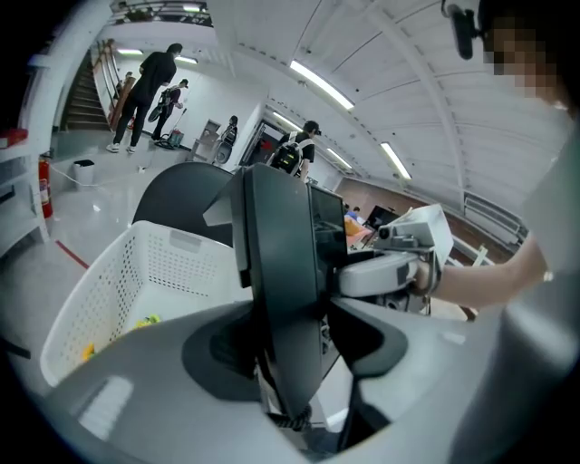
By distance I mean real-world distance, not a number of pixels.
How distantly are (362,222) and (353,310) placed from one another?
4.974 m

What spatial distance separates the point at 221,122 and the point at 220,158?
3.314 feet

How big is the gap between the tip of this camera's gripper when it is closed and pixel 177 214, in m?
0.349

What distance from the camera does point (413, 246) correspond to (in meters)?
0.136

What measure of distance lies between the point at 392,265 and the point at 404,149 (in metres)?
3.704

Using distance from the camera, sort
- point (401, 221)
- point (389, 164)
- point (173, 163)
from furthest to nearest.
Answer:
1. point (389, 164)
2. point (173, 163)
3. point (401, 221)

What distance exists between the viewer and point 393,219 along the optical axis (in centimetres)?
342.3

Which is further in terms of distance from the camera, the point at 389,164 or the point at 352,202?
the point at 352,202

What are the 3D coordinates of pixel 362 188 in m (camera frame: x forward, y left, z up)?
(5.405, -2.898, 1.859)

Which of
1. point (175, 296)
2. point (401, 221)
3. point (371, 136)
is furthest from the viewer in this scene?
point (371, 136)

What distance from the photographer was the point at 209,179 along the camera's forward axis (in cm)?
30.1

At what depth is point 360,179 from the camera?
552.7 centimetres

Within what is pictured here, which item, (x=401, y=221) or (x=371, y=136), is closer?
(x=401, y=221)

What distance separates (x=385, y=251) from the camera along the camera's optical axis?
0.170m

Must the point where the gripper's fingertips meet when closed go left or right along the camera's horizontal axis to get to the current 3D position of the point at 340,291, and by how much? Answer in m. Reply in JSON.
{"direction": "right", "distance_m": 0.033}

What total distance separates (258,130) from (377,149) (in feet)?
16.704

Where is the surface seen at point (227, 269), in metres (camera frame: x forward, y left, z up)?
(0.339, 0.179, -0.101)

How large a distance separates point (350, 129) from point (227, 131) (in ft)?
10.458

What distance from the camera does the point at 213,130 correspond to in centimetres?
271.5

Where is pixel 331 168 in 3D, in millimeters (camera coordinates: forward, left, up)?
(5837, -1678, 2940)

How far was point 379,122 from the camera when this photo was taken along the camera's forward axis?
2.081 meters

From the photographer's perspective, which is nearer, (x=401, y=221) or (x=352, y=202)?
(x=401, y=221)

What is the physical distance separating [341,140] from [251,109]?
2.921 metres

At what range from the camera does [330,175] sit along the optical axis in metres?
6.014

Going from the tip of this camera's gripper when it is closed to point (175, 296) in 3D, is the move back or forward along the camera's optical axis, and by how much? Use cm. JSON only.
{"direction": "forward", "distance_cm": 18.0}

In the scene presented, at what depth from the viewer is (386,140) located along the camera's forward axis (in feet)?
8.021

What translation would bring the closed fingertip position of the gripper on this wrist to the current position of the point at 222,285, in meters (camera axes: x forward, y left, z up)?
(0.239, 0.213, -0.100)
